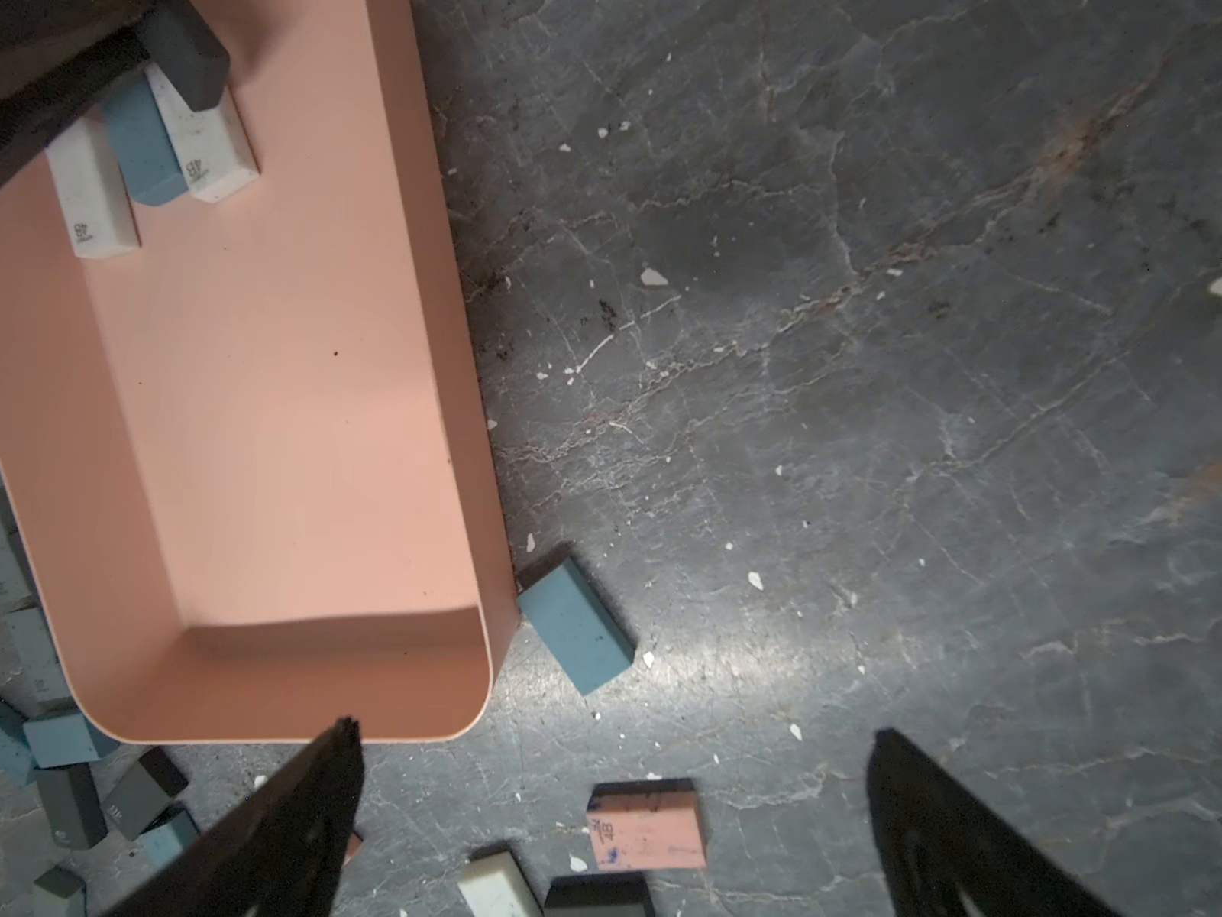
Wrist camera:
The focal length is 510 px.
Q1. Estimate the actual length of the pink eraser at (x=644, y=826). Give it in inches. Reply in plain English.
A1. The true length of the pink eraser at (x=644, y=826), not its pixel size, is 1.8 inches.

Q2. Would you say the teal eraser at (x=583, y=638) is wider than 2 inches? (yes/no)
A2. No

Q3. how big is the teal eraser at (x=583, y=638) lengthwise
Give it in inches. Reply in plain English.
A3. The actual length of the teal eraser at (x=583, y=638) is close to 1.7 inches.

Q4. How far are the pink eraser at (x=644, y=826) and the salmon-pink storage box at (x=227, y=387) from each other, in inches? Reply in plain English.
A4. The actual distance between the pink eraser at (x=644, y=826) and the salmon-pink storage box at (x=227, y=387) is close to 9.4 inches.

